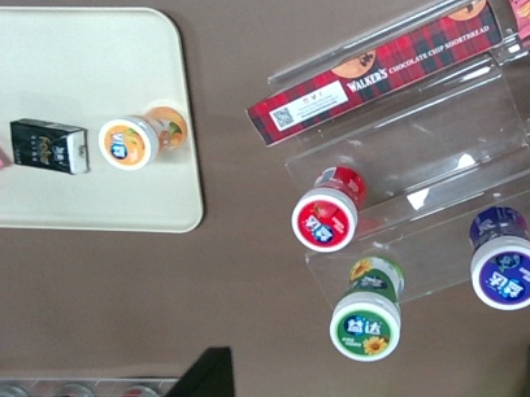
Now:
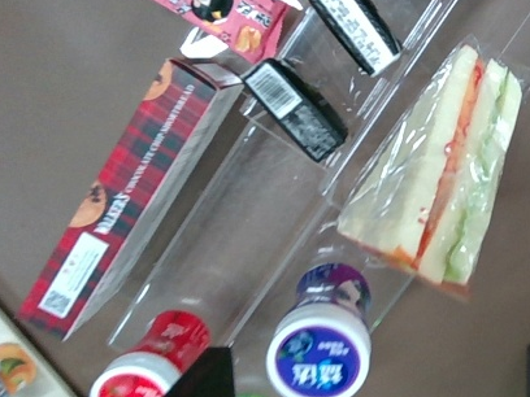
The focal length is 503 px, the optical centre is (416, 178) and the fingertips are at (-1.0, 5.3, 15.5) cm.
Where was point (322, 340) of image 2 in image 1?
[524, 266]
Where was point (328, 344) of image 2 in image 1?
[525, 271]
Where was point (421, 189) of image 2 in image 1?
out of view
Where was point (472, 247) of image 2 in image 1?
out of view
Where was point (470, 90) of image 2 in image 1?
out of view
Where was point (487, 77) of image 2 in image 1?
out of view
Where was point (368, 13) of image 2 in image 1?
out of view
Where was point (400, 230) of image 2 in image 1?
out of view
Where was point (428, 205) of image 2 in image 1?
out of view
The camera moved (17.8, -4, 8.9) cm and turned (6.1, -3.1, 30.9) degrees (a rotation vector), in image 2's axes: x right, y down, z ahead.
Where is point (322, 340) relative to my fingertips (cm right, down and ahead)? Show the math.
Same point in image 1: (524, 266)
Lens distortion: small
With the camera's turn undone = (524, 266) rotated by (-6.1, 3.1, -30.9) degrees = (599, 243)
Parallax in x = 599 − 322 = 277 px
Pixels from centre = 599 − 416 = 183 px
Depth = (focal length × move right − pixels from centre × move ahead) ÷ parallax = (503 × 17.8 − 183 × 8.9) ÷ 277 = (8953.4 − 1628.7) ÷ 277 = 7324.7 ÷ 277 = 26.4 cm
Right of the camera = (x − centre x) × depth ÷ focal length = (322 − 416) × 26.4 ÷ 503 = -4.9 cm
Down from the camera = (y − centre y) × depth ÷ focal length = (340 − 178) × 26.4 ÷ 503 = 8.5 cm
From the fingertips = (right, down, depth) − fingertips = (-4.9, 8.5, 26.4) − (-1.0, 5.3, 15.5) = (-3.9, 3.2, 10.9) cm
Between the fingers? no
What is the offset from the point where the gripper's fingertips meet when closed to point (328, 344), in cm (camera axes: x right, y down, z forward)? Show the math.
Same point in image 1: (525, 271)
Lens distortion: small
With the camera's turn undone = (525, 271) rotated by (-6.1, 3.1, -30.9) degrees = (603, 247)
Parallax in x = 603 − 328 = 275 px
Pixels from centre = 603 − 416 = 187 px
Depth = (focal length × move right − pixels from centre × move ahead) ÷ parallax = (503 × 17.8 − 187 × 8.9) ÷ 275 = (8953.4 − 1664.3) ÷ 275 = 7289.1 ÷ 275 = 26.5 cm
Right of the camera = (x − centre x) × depth ÷ focal length = (328 − 416) × 26.5 ÷ 503 = -4.6 cm
Down from the camera = (y − centre y) × depth ÷ focal length = (344 − 178) × 26.5 ÷ 503 = 8.7 cm
From the fingertips = (right, down, depth) − fingertips = (-4.6, 8.7, 26.5) − (-1.0, 5.3, 15.5) = (-3.6, 3.4, 11.0) cm
Between the fingers? no
